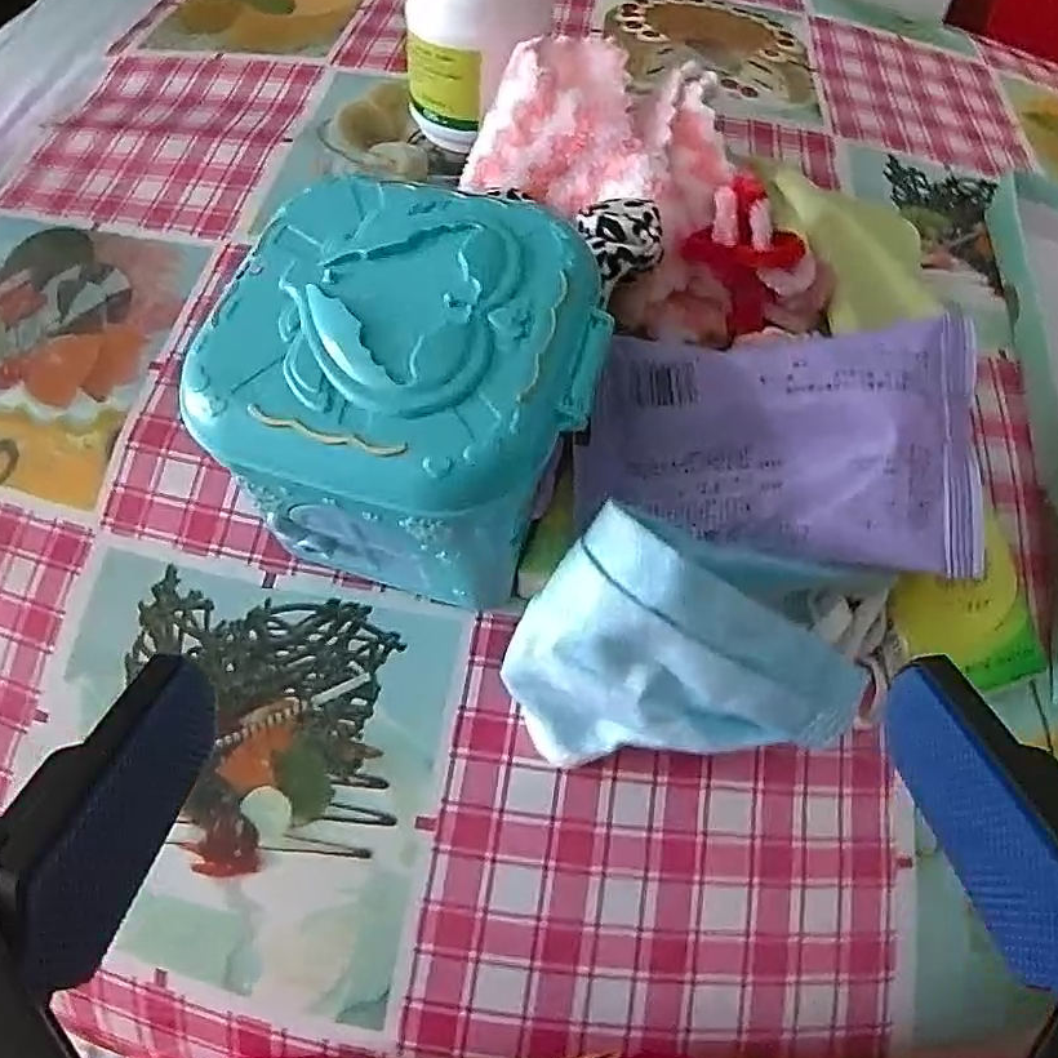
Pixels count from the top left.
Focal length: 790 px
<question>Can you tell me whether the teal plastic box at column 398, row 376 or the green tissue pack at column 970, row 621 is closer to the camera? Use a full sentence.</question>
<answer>Weighing the teal plastic box at column 398, row 376 against the green tissue pack at column 970, row 621 for camera distance, the nearer is the teal plastic box.</answer>
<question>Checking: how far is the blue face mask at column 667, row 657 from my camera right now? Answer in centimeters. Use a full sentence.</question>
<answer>The distance between the lens and the blue face mask at column 667, row 657 is 15.7 cm.</answer>
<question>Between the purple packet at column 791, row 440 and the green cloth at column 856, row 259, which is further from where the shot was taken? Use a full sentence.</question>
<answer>For the green cloth at column 856, row 259 versus the purple packet at column 791, row 440, the deeper object is the green cloth.</answer>
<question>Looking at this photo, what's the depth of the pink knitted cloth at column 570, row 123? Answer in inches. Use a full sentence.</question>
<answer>From where the picture was taken, the pink knitted cloth at column 570, row 123 is about 9.9 in away.</answer>
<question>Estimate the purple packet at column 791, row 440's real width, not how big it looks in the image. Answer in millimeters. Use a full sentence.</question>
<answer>To grasp the purple packet at column 791, row 440, the gripper must open about 56 mm.</answer>
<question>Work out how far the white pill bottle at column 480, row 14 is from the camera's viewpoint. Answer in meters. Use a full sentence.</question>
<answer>Measured from the camera, the white pill bottle at column 480, row 14 is 0.260 m away.</answer>
